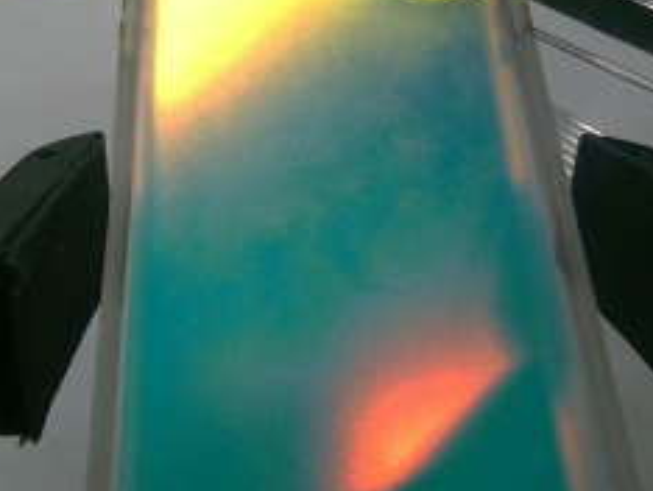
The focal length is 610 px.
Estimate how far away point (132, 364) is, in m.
0.080
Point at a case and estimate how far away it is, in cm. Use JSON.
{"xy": [341, 174], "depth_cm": 8.8}
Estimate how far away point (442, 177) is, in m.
0.087
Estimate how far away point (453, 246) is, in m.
0.083
